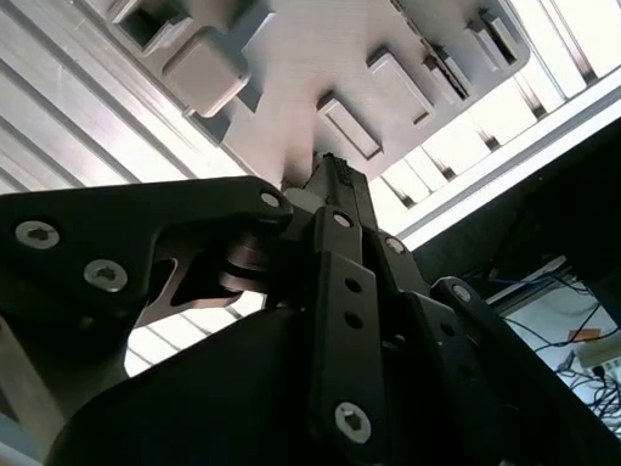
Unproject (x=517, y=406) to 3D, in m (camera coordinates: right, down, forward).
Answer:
(0.040, 0.033, 0.094)

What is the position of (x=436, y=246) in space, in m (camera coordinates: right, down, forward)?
(0.370, 0.038, 1.416)

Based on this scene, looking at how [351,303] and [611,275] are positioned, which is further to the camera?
[611,275]

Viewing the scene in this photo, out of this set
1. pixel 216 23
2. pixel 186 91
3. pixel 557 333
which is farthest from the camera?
pixel 557 333

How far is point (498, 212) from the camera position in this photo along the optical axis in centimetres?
134.5

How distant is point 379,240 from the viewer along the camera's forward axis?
0.123 m

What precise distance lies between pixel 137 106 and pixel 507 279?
1229mm

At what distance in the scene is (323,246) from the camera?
0.359 feet

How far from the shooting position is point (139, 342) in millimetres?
493

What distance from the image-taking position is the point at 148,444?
59 mm

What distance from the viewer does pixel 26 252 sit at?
75 mm

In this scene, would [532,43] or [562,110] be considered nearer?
[532,43]

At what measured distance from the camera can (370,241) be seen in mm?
124

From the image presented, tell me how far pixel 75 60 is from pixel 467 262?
50.75 inches

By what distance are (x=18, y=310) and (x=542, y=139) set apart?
1.245ft

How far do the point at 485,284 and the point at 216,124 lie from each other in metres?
1.237

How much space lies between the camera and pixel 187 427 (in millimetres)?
64

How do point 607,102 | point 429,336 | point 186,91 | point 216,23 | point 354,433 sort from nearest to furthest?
point 354,433 → point 429,336 → point 186,91 → point 216,23 → point 607,102

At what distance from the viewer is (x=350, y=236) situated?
118 mm

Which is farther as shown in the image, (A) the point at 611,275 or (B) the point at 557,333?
(B) the point at 557,333

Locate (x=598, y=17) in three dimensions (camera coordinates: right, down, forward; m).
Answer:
(0.194, -0.145, 0.318)

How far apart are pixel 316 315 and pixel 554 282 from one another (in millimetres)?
1398

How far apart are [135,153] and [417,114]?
0.220m
